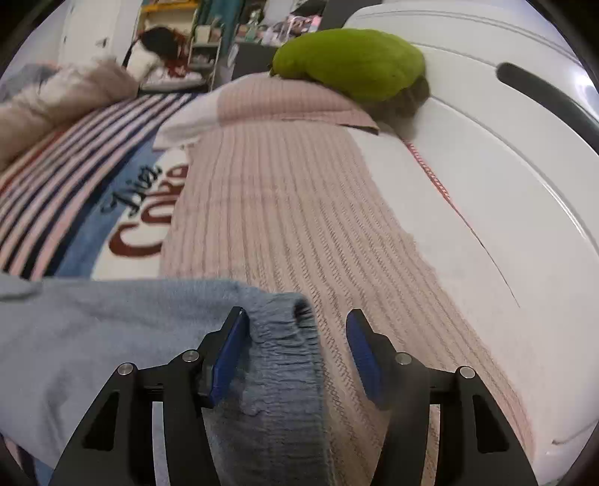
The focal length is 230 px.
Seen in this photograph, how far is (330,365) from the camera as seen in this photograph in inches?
5.17

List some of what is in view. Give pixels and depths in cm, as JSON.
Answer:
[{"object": "pink ribbed cover", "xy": [292, 209], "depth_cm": 22.1}]

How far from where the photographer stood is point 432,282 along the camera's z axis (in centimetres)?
18.7

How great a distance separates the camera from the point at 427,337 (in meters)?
0.148

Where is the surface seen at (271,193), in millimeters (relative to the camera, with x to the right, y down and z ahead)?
(-23, -63, 232)

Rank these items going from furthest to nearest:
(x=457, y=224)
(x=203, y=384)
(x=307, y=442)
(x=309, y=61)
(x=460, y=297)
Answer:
(x=309, y=61) > (x=457, y=224) > (x=460, y=297) > (x=307, y=442) > (x=203, y=384)

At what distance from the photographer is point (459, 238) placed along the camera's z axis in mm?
242

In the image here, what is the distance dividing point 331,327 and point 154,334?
12.6 centimetres

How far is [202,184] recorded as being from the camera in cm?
24.3

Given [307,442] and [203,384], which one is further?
[307,442]

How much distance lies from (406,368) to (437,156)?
42.0 centimetres

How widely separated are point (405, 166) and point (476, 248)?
0.581 ft

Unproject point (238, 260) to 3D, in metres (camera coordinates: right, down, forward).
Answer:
(-0.044, 0.005, 0.180)

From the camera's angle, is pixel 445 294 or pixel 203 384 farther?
pixel 445 294

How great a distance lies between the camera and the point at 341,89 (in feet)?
1.169

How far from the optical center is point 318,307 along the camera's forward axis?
0.524 feet

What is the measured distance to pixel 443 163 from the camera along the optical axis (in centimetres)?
32.9

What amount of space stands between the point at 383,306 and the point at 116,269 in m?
0.279
